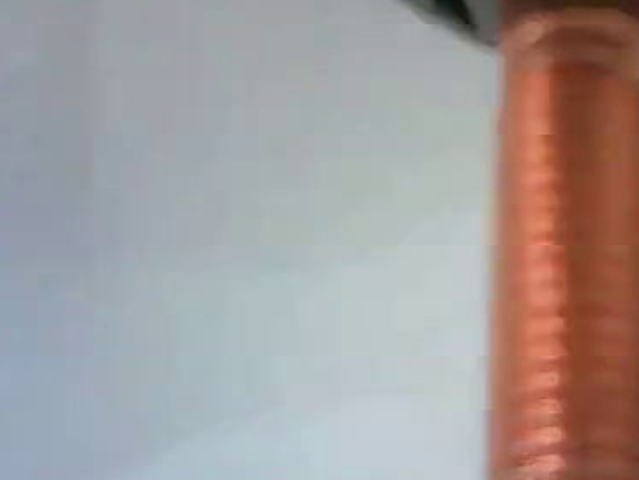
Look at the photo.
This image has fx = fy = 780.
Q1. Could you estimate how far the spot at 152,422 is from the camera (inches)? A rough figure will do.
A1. That's 7 in.

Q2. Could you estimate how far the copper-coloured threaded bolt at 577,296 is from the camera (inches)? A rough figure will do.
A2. That's 3 in.

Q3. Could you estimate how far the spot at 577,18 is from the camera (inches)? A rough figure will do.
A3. That's 3 in.

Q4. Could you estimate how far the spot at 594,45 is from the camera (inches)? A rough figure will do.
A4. That's 3 in.

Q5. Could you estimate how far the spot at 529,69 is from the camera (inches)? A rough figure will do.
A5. That's 3 in.

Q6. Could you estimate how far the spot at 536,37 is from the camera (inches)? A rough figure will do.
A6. That's 3 in.

